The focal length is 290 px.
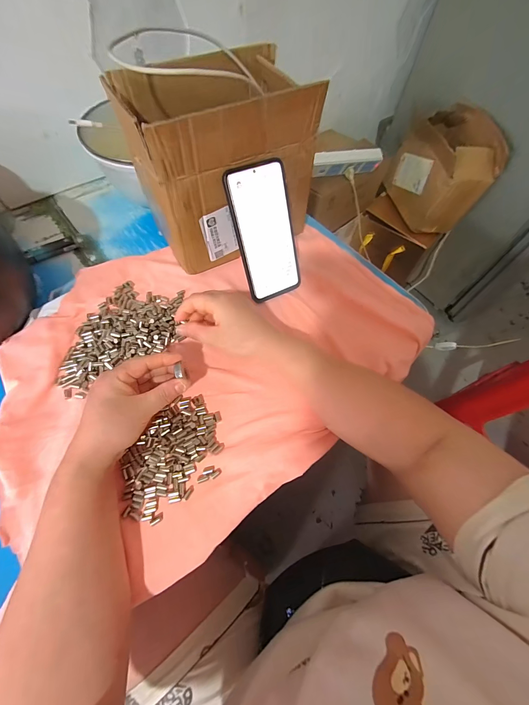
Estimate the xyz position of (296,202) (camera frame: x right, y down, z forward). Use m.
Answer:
(0.046, -0.217, 0.425)

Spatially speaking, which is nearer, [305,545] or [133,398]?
[133,398]

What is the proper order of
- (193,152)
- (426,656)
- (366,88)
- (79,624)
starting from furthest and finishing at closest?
(366,88) → (193,152) → (79,624) → (426,656)

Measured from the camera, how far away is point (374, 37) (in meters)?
0.722

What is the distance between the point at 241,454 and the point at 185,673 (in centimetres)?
25.8

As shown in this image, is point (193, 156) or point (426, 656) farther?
point (193, 156)

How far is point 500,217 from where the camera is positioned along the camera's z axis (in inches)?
31.56

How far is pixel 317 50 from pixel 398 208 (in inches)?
16.54

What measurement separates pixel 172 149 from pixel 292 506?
0.795 m

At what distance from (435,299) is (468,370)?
29.3 cm

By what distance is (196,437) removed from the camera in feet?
1.055

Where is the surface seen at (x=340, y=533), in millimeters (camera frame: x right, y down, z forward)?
(190, 455, 739)

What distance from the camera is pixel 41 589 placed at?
21.2 centimetres

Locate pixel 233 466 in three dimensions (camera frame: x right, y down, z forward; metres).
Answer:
(-0.033, 0.120, 0.311)

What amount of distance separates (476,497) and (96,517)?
0.319 meters

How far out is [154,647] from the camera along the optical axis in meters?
0.330

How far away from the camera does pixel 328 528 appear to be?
0.745 m

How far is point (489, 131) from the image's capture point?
68.2 centimetres

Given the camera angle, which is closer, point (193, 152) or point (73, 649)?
point (73, 649)

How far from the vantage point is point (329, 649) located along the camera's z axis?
232mm

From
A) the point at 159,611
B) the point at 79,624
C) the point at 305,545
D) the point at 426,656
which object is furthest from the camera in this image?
the point at 305,545

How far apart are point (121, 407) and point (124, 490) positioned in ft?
0.304

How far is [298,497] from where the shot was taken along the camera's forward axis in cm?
78.4
